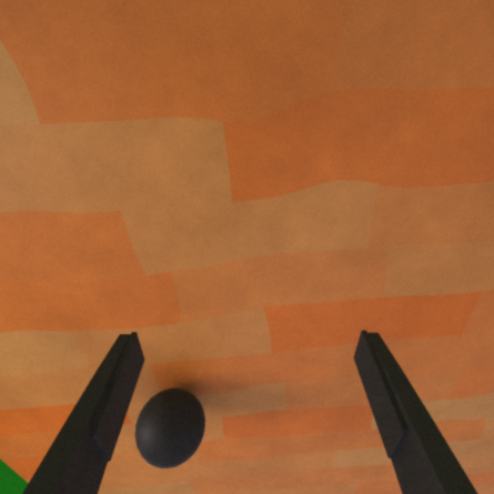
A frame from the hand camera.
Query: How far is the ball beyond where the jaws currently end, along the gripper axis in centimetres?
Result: Roughly 3.4 centimeters.
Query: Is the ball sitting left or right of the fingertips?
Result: Left.
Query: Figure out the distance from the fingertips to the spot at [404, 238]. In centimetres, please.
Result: Roughly 13.0 centimeters.
